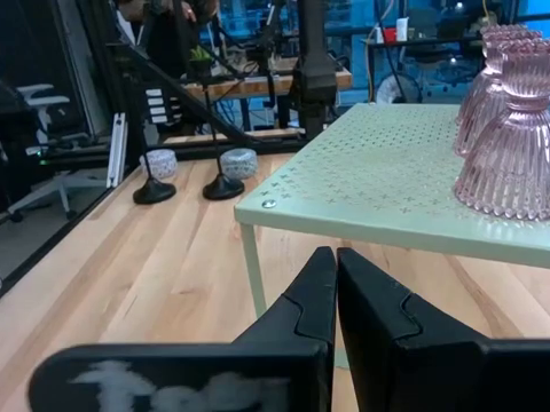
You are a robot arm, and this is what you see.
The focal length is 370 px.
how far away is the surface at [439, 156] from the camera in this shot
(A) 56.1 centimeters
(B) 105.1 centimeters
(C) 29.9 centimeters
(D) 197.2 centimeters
C
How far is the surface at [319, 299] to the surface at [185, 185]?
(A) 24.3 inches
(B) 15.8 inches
A
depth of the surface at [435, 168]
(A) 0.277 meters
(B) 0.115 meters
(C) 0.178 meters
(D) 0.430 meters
A
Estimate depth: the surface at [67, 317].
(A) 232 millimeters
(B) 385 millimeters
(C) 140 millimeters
B
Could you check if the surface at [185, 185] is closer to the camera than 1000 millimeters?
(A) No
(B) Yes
B
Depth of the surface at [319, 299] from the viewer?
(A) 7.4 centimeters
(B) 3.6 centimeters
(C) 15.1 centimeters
A
